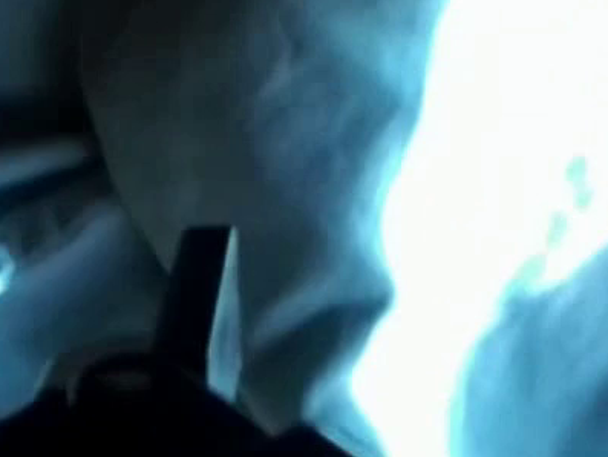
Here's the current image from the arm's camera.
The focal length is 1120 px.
### Estimate how far from the lens pixel column 104, row 36 is.
[A] 9 cm
[B] 13 cm
[C] 25 cm
[D] 18 cm
C

### Depth reading at pixel column 72, row 215?
[A] 59 cm
[B] 28 cm
B

### Checking: how far is pixel column 72, row 215 from pixel column 143, row 39?
[A] 8 cm
[B] 5 cm
B

### Estimate the camera's range to pixel column 258, row 443.
[A] 18 cm
[B] 10 cm
B

### Is pixel column 354, row 94 in excess of 11 cm from the lens?
[A] No
[B] Yes
B

### From where this photo was taken, how far away is pixel column 143, row 39?
[A] 3 cm
[B] 6 cm
[C] 13 cm
[D] 25 cm
D

### Looking at this photo, would you say pixel column 536, row 442 is nearer to the camera than pixel column 513, row 117?
[A] No
[B] Yes
A

